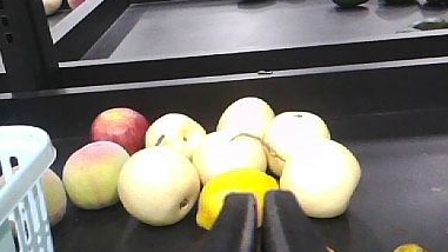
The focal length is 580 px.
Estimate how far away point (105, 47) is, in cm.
124.4
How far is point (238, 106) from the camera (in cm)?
73.2
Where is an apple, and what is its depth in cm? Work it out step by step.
Pixel: (159, 180)
Endpoints: (140, 221), (176, 150)
Span in pixels = sqrt((176 - 140)**2 + (221 - 150)**2) = 80 px
Physical span ~ 8.1 cm
Depth = focal length * physical span / span in pixels = 580 * 8.1 / 80 = 58.7 cm
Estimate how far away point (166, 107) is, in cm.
83.9
